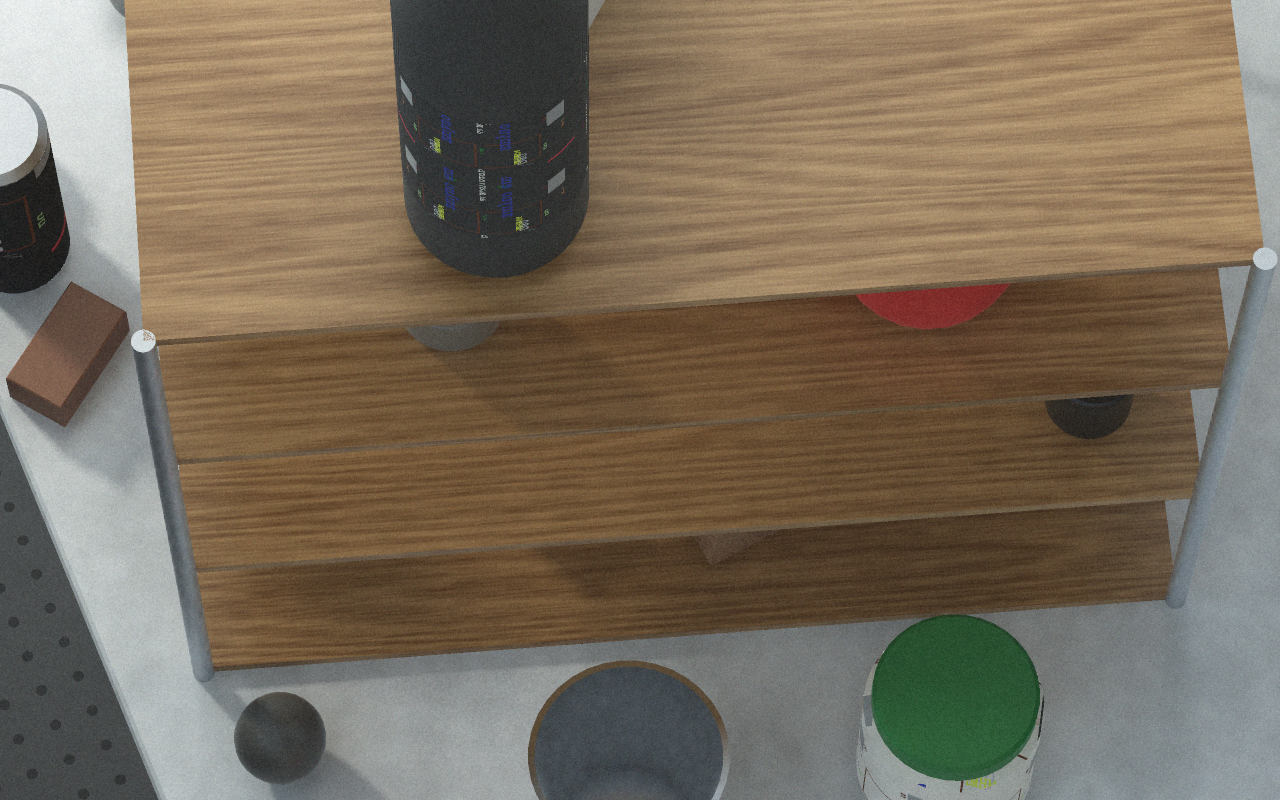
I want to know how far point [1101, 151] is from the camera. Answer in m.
2.45 m

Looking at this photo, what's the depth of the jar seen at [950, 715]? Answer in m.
2.67 m

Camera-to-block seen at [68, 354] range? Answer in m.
2.82 m

